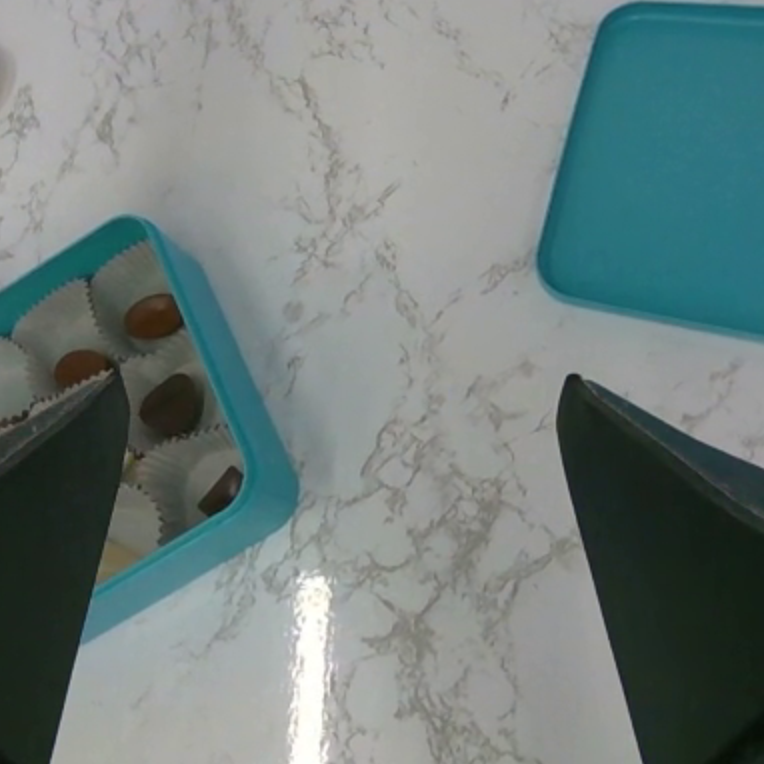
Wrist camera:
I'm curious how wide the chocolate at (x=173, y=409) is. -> approximately 1.3 inches
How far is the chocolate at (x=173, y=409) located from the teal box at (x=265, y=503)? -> approximately 3.3 inches
